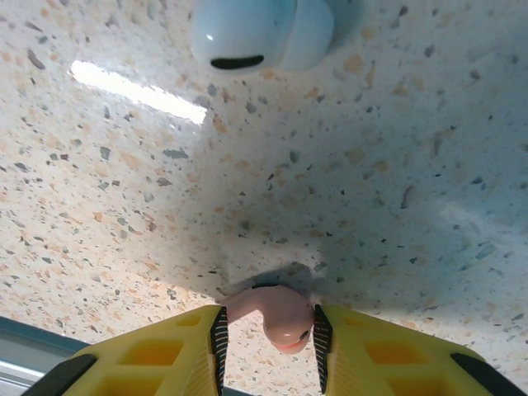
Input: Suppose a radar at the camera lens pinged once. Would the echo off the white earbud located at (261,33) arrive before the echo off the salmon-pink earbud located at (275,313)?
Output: yes
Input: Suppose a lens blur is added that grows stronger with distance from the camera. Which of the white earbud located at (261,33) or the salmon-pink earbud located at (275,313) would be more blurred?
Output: the salmon-pink earbud
